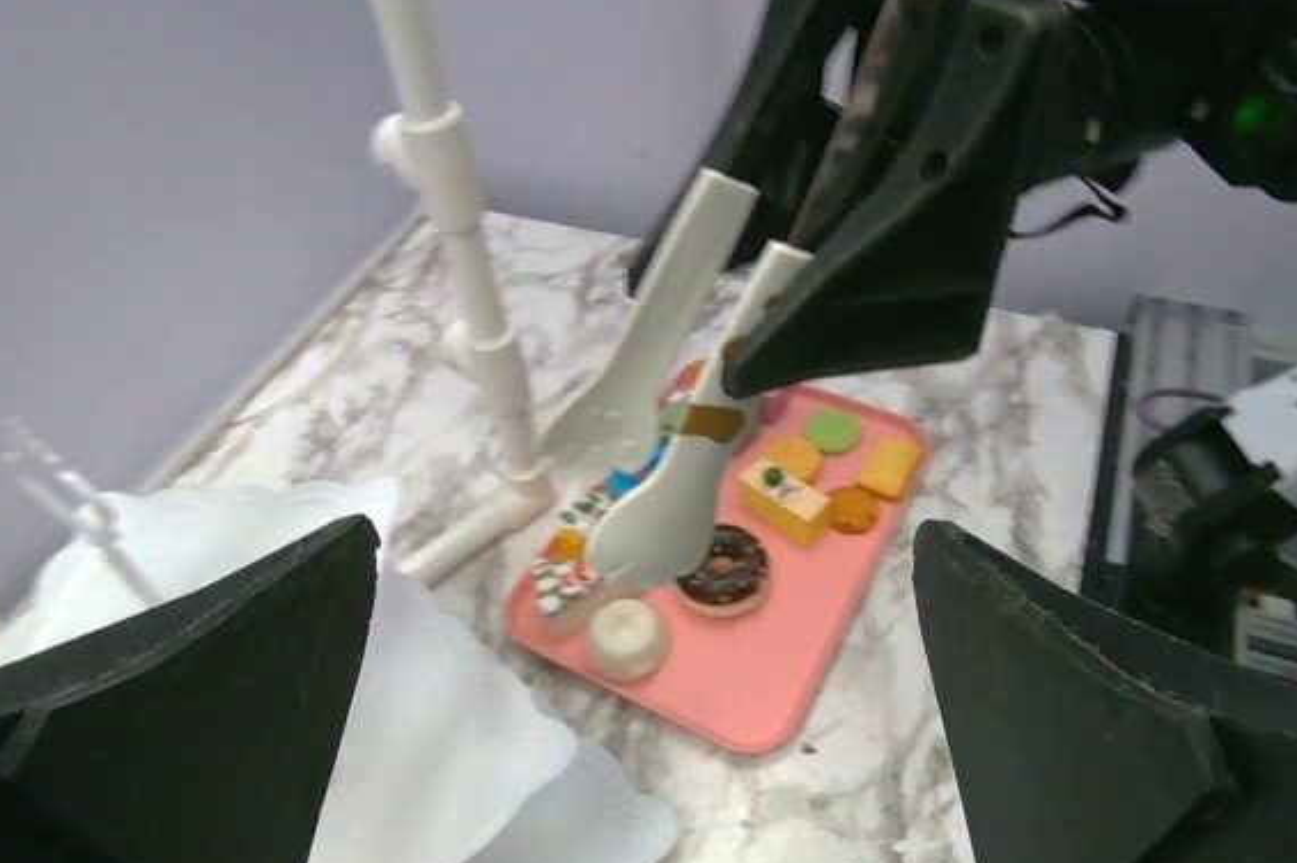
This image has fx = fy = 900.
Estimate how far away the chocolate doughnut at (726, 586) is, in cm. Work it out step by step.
True span ~ 6.4 cm
Edges: (702, 614), (757, 540)
Span in pixels = sqrt((757 - 702)**2 + (614 - 540)**2) = 92 px
Depth = focal length * true span / span in pixels = 900 * 6.4 / 92 = 62.6 cm
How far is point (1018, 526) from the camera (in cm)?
65.8
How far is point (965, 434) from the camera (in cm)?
72.0
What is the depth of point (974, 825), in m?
0.121
